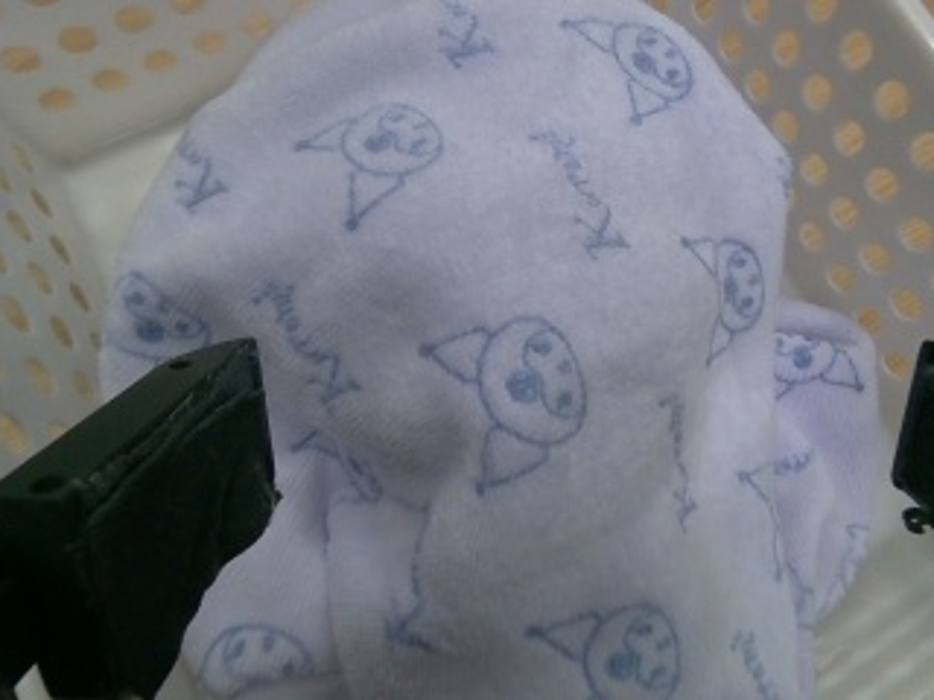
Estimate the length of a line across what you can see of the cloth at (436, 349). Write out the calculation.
Real span ≈ 19.3 cm
Endpoints: (106, 349), (871, 349)
Span in the image = 871 - 106 = 765 px
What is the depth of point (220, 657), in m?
0.122
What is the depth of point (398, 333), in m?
0.110
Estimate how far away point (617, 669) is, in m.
0.110
